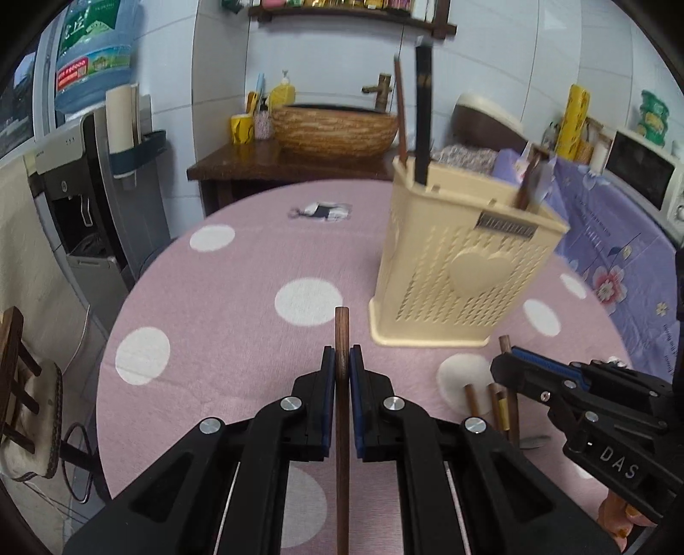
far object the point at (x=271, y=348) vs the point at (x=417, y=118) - The point at (x=271, y=348)
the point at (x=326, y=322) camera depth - 26 cm
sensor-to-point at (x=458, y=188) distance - 20 cm
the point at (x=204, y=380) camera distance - 19 cm
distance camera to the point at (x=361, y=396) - 8 cm
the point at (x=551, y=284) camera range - 35 cm
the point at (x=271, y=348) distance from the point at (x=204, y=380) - 7 cm
